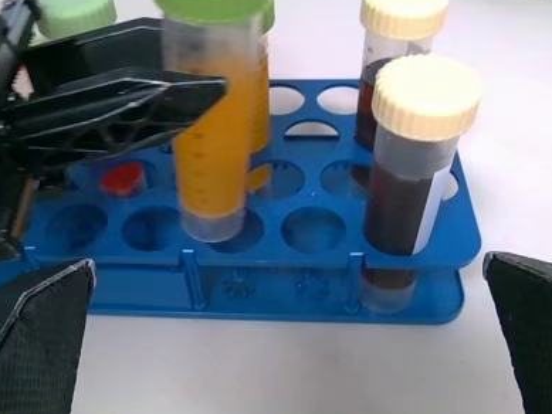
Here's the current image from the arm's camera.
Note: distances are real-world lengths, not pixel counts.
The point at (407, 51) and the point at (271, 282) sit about 5 inches from each other.
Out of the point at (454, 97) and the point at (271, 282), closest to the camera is the point at (454, 97).
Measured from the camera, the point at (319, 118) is 11 inches away.
